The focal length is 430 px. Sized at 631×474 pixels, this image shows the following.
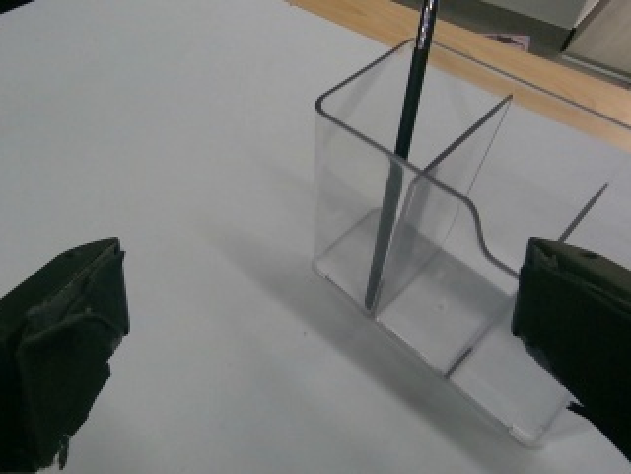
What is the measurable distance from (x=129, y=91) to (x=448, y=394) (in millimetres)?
289

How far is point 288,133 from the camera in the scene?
28.5 cm

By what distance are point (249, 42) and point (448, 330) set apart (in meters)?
0.276

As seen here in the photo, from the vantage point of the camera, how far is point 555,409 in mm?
179

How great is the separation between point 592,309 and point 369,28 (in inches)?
15.07

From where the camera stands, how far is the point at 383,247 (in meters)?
0.165

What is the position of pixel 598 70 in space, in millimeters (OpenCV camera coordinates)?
(890, -527, 1425)

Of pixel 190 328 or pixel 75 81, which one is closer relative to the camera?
pixel 190 328

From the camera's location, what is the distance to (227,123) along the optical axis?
290 mm

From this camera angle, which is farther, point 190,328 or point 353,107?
point 190,328

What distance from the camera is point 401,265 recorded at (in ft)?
0.562

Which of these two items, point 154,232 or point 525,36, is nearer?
point 154,232

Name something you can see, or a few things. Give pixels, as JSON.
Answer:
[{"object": "black pencil", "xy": [399, 149]}, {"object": "clear organizer", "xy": [438, 245]}]

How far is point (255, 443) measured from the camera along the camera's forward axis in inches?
6.88

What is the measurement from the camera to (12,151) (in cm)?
27.1

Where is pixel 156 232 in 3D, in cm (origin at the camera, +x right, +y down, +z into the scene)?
(-9.0, -0.3, 23.5)

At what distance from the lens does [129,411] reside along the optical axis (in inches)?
7.06

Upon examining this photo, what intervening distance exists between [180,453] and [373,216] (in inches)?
4.85
